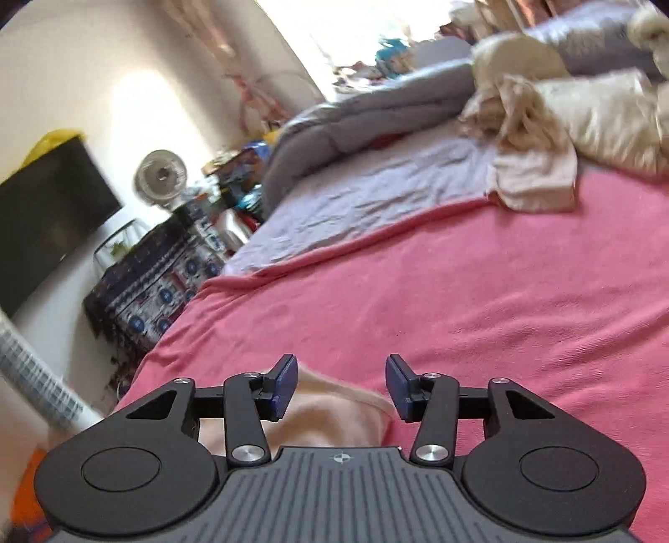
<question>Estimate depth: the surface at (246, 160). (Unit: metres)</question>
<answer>I'd say 1.759 metres.</answer>
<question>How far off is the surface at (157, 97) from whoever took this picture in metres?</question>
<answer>1.572 metres, roughly.</answer>
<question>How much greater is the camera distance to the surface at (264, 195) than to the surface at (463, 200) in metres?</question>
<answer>Something like 0.658 metres.</answer>
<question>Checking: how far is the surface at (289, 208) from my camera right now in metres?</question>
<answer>Depth: 0.725 metres.</answer>
